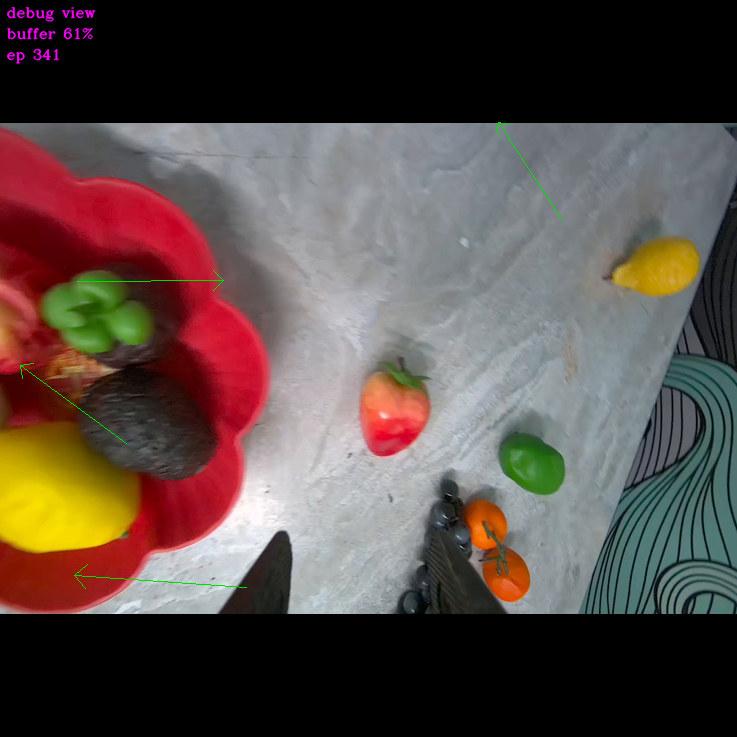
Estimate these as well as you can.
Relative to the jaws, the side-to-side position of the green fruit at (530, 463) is 16.1 cm to the right.
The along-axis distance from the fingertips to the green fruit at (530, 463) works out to 14.9 cm.
